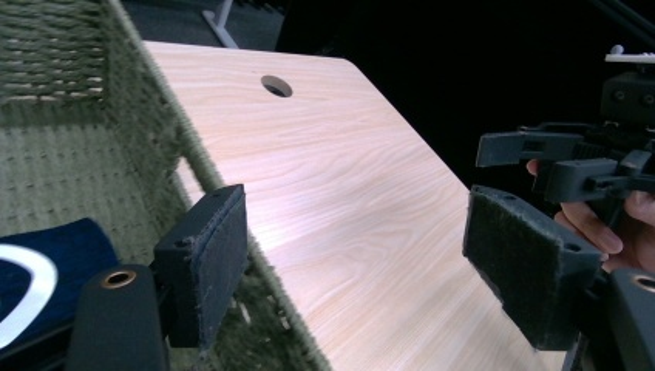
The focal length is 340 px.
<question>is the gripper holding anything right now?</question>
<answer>no, there's nothing between its jaws</answer>
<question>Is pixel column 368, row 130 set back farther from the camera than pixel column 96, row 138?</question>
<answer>yes</answer>
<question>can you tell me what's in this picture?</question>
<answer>an open gripper is over the edge of a woven basket with something dark blue and white in it, beside a light wood tabletop with a round hole, and a hand is by another black device on the right.</answer>
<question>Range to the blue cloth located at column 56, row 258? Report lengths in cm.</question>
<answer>17.9</answer>
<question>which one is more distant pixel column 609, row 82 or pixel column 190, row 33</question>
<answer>pixel column 190, row 33</answer>
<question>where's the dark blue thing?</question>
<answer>in the woven basket</answer>
